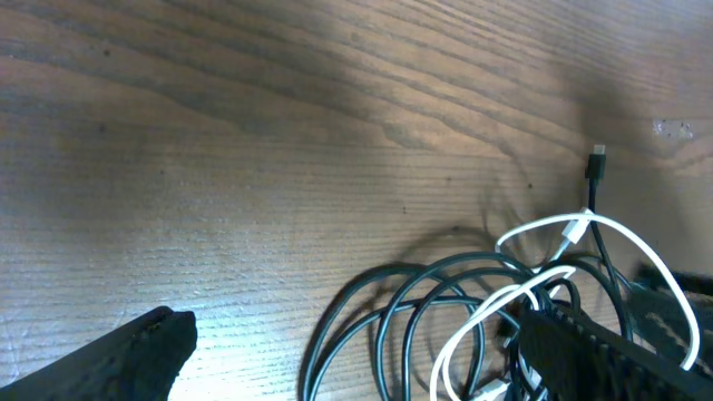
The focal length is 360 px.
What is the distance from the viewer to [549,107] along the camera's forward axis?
273 mm

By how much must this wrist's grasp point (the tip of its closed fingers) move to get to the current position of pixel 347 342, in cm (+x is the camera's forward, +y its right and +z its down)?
(9.9, -0.6, 4.3)

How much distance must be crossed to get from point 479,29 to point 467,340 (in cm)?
20.5

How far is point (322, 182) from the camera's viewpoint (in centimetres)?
18.7

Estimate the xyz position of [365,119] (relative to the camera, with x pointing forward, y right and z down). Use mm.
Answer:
(199, 3, -44)

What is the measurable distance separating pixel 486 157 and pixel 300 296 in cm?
15.1

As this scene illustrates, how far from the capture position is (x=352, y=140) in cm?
19.5

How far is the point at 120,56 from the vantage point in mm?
145

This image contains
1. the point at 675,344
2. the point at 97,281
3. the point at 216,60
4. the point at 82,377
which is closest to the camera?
the point at 82,377

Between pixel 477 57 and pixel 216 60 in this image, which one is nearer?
pixel 216 60

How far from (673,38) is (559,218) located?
280 millimetres

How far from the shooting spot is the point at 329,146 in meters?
0.189

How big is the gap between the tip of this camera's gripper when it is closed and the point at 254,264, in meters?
0.090

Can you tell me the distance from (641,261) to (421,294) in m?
0.258

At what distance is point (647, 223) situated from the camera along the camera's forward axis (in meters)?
0.343

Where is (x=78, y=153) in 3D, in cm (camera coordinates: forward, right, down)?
(13.9, -10.9, -1.9)

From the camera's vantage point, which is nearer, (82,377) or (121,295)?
(82,377)

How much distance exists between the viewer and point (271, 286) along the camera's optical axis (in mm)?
175

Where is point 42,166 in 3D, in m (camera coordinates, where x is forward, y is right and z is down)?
(0.134, -0.119, -0.013)

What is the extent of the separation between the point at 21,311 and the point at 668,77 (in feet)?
1.710

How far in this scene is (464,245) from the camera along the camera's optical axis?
23.3 cm

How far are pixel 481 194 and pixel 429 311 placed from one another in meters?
0.084

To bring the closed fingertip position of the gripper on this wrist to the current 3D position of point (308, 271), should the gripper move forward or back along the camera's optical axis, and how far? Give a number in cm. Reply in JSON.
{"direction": "forward", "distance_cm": 8.8}

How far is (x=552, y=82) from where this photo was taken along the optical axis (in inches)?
10.81

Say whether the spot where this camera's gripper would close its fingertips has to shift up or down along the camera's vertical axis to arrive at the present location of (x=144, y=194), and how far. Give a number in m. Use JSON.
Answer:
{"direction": "up", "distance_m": 0.036}

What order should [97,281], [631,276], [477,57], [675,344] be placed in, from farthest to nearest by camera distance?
[631,276], [477,57], [675,344], [97,281]

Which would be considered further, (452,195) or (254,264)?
(452,195)
